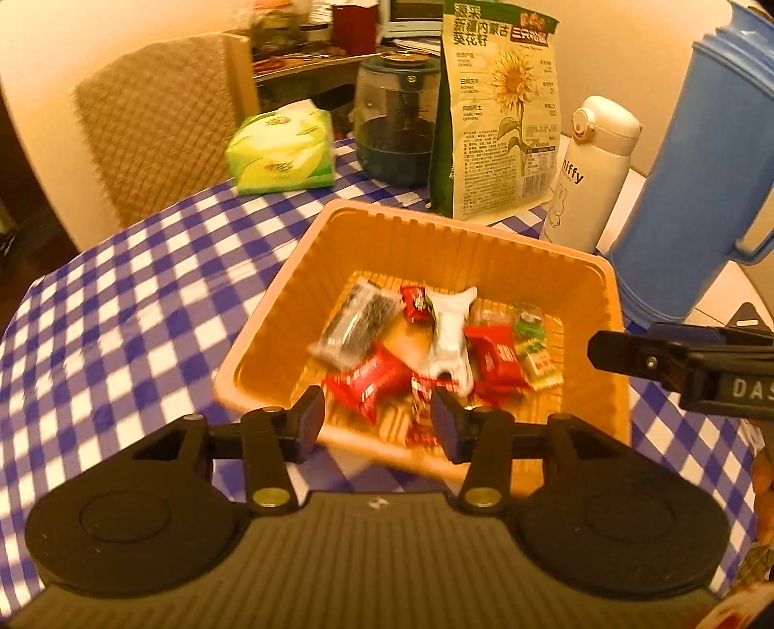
With fake shallow focus locked on the nearest part of the scene, which of the white flask or the green tissue pack at pixel column 281, row 153 would look softer? -> The green tissue pack.
If a sensor reports each object's distance from the lens in meters, which reading would be lower, the green tissue pack at pixel column 281, row 153 or the white flask? -> The white flask.
